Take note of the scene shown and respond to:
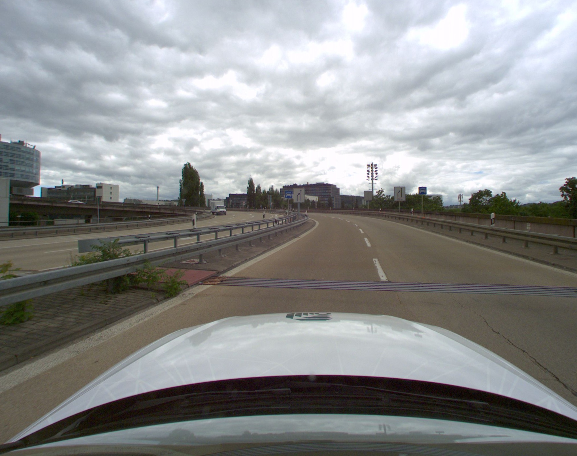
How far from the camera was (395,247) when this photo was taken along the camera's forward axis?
36.2 ft

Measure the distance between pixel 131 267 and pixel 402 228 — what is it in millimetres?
17694

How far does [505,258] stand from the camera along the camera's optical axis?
26.8 ft

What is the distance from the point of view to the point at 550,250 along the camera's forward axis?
869 cm

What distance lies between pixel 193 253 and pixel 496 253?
9622mm

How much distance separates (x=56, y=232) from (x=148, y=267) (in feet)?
74.2

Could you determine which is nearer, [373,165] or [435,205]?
[435,205]

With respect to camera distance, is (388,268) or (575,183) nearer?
(388,268)

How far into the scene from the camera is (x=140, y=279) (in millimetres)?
5590

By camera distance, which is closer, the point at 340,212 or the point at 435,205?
the point at 340,212

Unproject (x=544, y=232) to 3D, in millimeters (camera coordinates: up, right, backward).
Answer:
(-155, 9701, -9854)

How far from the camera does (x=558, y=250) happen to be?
28.6 feet

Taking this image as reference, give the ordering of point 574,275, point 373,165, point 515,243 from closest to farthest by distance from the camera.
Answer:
1. point 574,275
2. point 515,243
3. point 373,165

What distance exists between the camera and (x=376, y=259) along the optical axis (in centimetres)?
860

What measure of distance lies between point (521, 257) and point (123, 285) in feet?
35.3

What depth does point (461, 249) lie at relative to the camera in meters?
10.2

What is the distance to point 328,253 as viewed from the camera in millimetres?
9959

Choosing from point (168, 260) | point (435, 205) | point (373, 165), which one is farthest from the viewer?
point (373, 165)

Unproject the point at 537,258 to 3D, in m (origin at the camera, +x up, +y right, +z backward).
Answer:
(-0.90, 7.45, -7.87)

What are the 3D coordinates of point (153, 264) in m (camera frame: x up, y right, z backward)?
(-0.71, -2.65, -5.69)

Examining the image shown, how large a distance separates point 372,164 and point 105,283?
245 ft

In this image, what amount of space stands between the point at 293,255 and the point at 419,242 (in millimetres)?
6468

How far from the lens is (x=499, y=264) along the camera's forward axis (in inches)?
290
